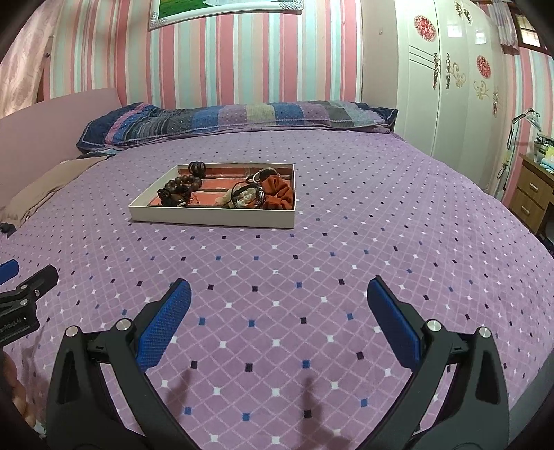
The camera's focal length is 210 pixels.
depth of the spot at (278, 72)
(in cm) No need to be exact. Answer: 149 centimeters
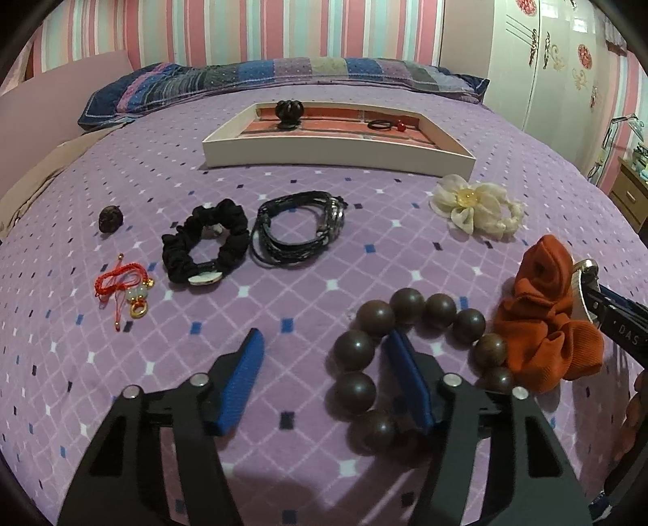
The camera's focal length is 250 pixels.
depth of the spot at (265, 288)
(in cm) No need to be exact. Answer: 15 centimeters
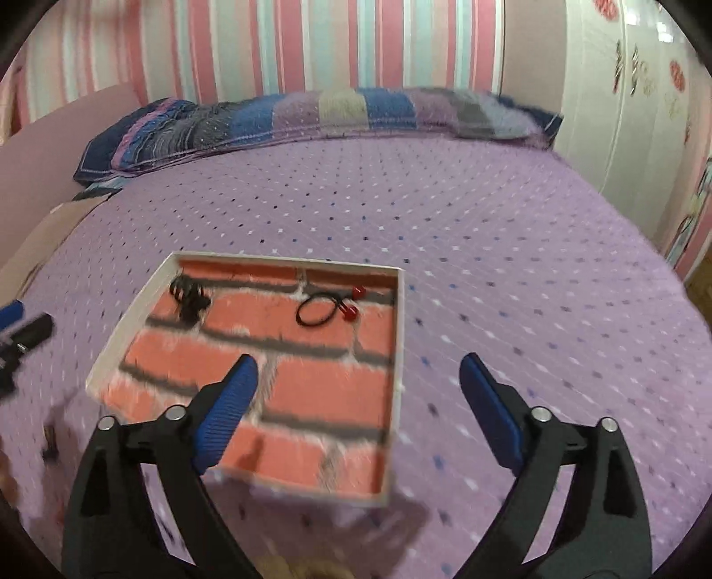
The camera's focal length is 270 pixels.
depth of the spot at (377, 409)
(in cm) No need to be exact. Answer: 23 centimeters
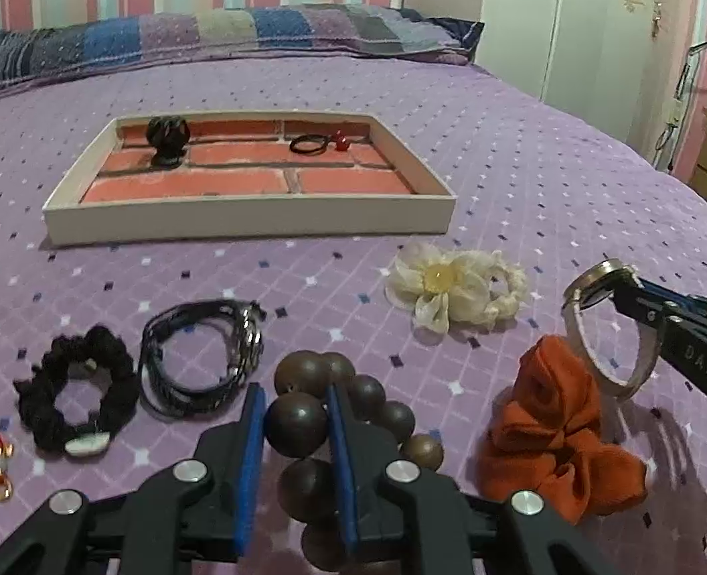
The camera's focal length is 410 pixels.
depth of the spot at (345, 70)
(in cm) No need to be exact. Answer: 92 centimeters
